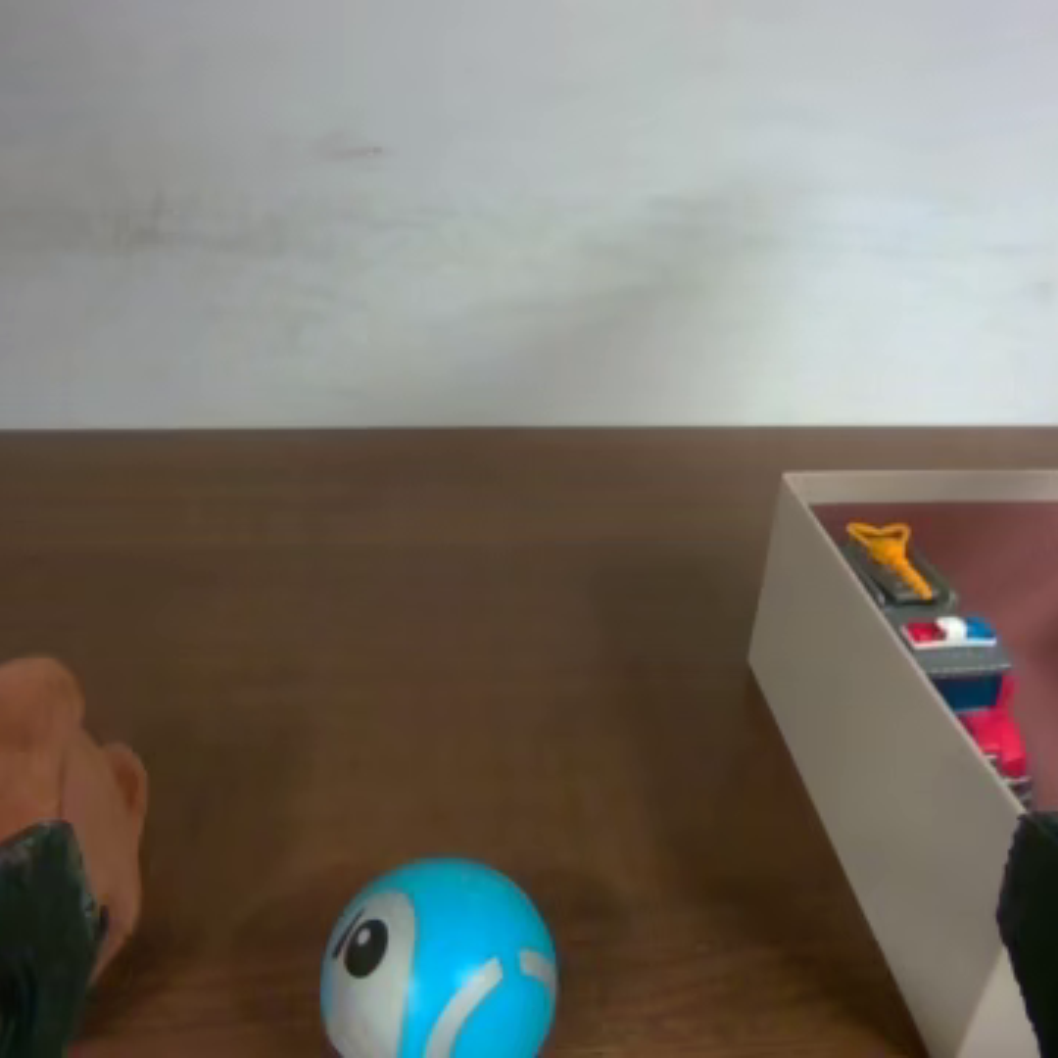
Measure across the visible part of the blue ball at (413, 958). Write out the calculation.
Physical size ≈ 5.4 cm
Endpoints: (327, 958), (553, 958)
Apparent size = 553 - 327 = 226 px
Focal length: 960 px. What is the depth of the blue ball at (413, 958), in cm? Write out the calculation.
Depth = focal length · physical size / apparent size = 960 · 5.4 / 226 = 22.9 cm
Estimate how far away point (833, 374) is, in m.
0.637
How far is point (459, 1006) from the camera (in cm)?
21.5
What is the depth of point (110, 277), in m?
0.547
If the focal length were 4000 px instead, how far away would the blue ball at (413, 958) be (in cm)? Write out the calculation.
Depth = focal length · physical size / apparent size = 4000 · 5.4 / 226 = 95.6 cm
